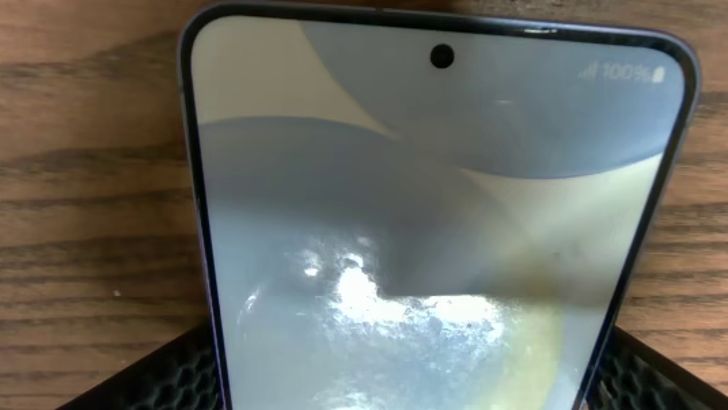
Prompt: how far is pixel (645, 277) from pixel (254, 188) in real life
Answer in millimeters.
Response: around 77 millimeters

Prompt: What distance is there between pixel (341, 27) and pixel (542, 133)? Answer in millimeters.
Response: around 35 millimeters

Prompt: If I'm looking through this camera, how far away is pixel (69, 293)? Answer in millimeters.
Response: around 94 millimeters

Prompt: Work out how far pixel (454, 325) is from the camera's viewpoint. Answer in millimeters.
Response: around 85 millimeters

